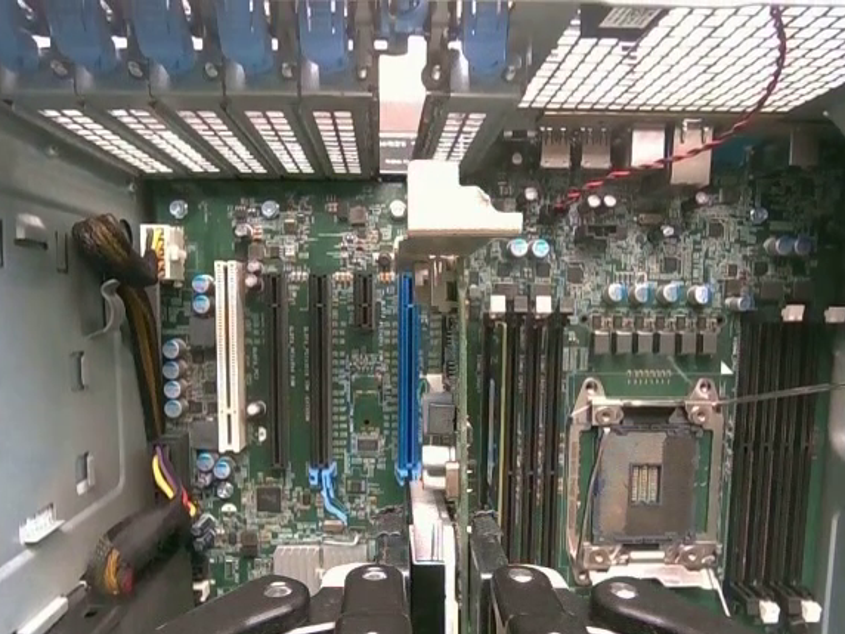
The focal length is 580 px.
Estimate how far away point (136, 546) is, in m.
0.212
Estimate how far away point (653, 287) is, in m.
0.274
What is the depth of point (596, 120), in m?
0.239
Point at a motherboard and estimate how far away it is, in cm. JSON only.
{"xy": [572, 376], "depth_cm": 27.7}
